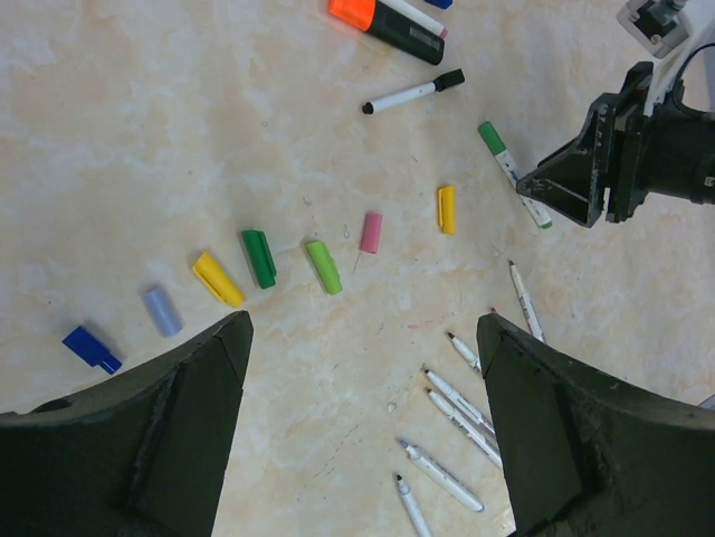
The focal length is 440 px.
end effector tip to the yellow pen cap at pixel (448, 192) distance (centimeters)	25.1
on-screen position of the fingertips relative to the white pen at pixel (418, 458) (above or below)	above
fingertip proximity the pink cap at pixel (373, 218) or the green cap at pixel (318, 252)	green cap
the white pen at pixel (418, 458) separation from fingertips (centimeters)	25.2
